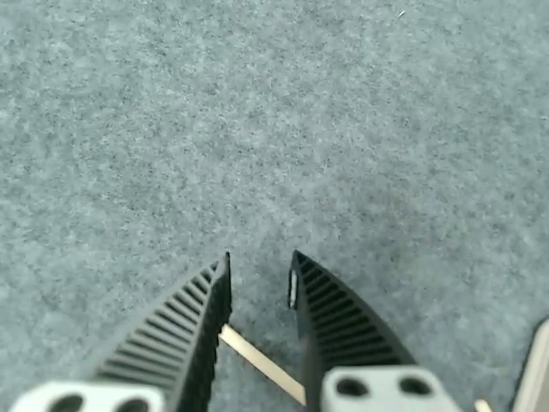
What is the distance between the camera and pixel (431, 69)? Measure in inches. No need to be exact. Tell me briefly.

Looking through the camera, pixel (431, 69) is about 8 in away.

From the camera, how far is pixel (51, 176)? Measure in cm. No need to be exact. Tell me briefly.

Pixel (51, 176) appears at a camera distance of 16 cm.

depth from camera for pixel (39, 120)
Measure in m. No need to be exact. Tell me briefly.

From where the picture was taken, pixel (39, 120) is about 0.17 m away.

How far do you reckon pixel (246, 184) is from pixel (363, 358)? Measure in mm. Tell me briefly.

The actual distance between pixel (246, 184) and pixel (363, 358) is close to 101 mm.

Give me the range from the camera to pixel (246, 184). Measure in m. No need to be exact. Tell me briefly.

From the viewpoint of this photo, pixel (246, 184) is 0.17 m away.

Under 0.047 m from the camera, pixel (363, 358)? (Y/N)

N

